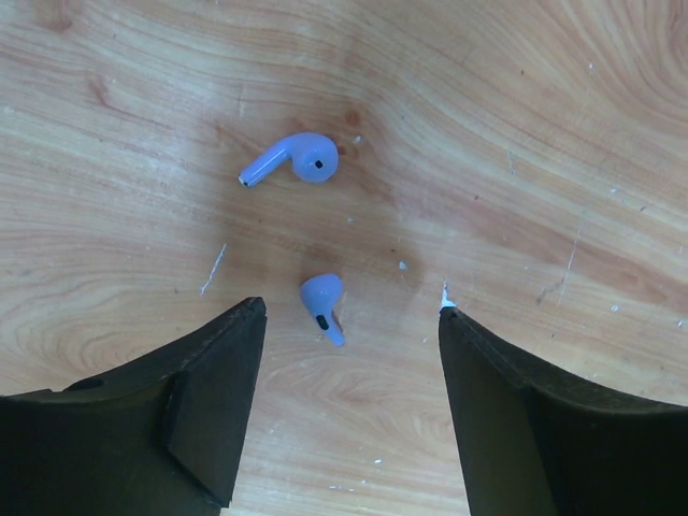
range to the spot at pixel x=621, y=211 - 6.7 inches
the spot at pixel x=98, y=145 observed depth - 5.2 inches
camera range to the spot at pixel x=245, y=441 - 7.3 inches
